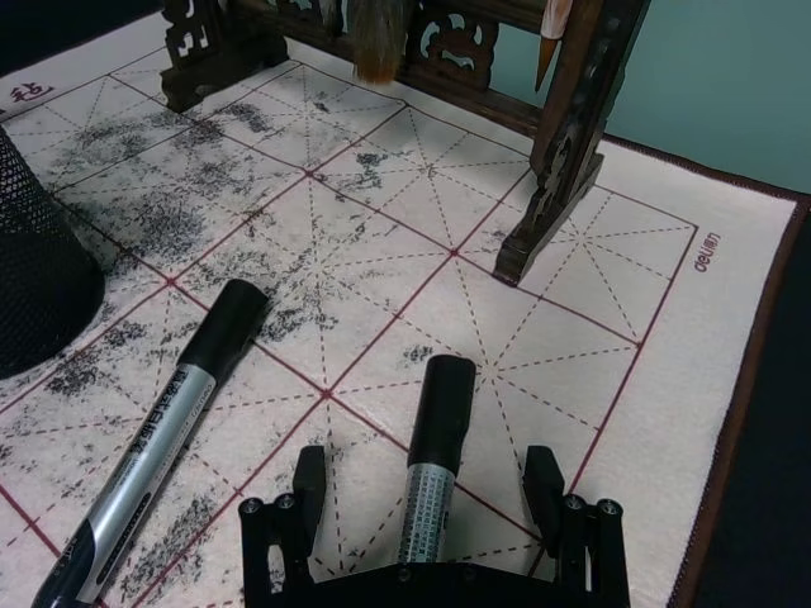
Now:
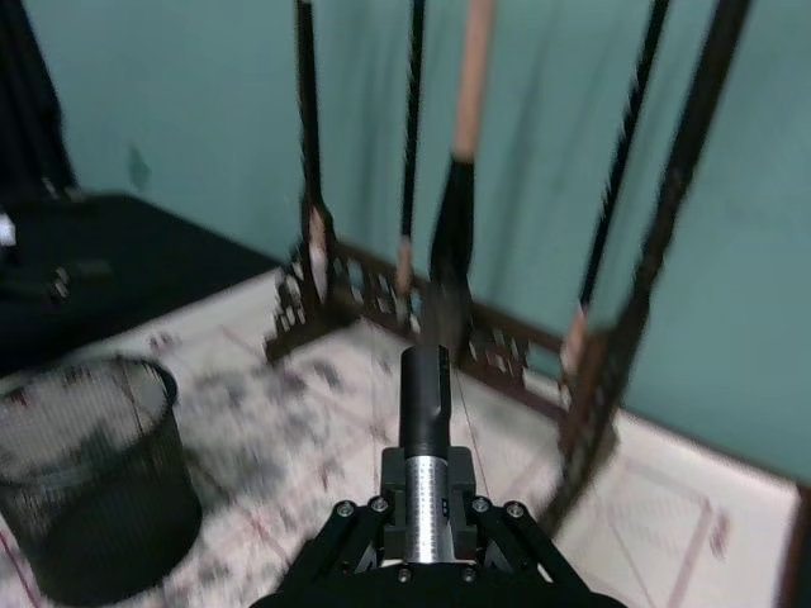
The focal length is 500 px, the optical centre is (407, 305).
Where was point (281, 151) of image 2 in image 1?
out of view
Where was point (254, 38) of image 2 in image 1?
out of view
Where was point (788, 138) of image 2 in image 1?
out of view
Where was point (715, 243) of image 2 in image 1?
out of view
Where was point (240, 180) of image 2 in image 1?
out of view
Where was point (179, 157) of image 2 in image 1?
out of view
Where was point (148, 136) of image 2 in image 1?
out of view
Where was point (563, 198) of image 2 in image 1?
out of view
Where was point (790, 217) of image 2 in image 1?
out of view
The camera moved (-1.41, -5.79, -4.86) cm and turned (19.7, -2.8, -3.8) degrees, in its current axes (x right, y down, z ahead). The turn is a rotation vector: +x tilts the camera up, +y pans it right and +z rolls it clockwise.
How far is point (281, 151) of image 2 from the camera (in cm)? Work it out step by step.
Match in image 1: out of view, so can't triangulate
Depth ≈ 53.5 cm
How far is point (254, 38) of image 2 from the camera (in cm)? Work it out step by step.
Match in image 1: out of view, so can't triangulate
Depth ≈ 48.3 cm
